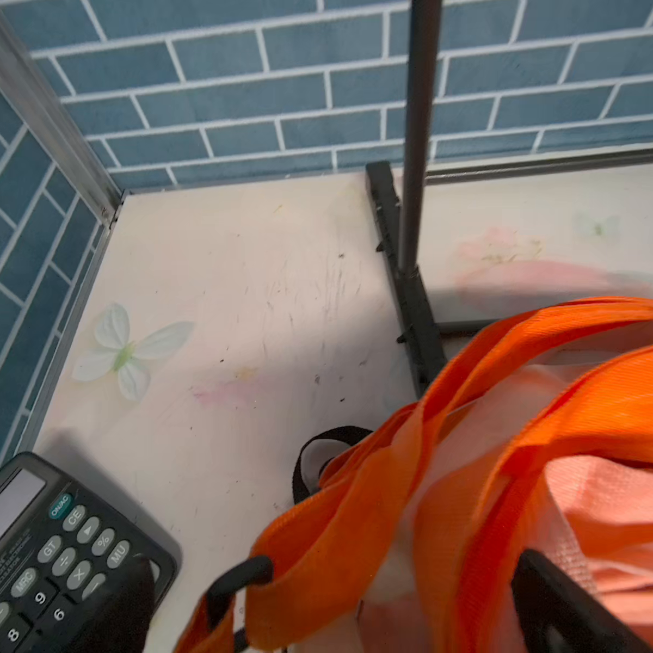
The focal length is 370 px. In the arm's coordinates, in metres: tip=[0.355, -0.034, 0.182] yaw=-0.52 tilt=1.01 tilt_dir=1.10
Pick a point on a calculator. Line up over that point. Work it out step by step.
Calculator: pixel (35, 542)
Spot straight below the gripper: (352, 575)
Gap right in the image ~ -0.213 m
Gap up in the image ~ 0.018 m
Image right, in the arm's axes = (cos(yaw), sin(yaw)) = (cos(-0.52), sin(-0.52)) = (0.868, -0.497)
Image up, in the arm's axes = (-sin(yaw), cos(yaw)) = (0.497, 0.868)
Move = gap right * image right + gap up * image up = -0.213 * (0.868, -0.497) + 0.018 * (0.497, 0.868) = (-0.176, 0.121) m
New position = tip + move = (0.355, -0.034) + (-0.176, 0.121) = (0.179, 0.087) m
Length of the move = sqrt((-0.176)**2 + 0.121**2) = 0.214 m
Lined up before the move (within 0.02 m)? 0.214 >= 0.02, so no
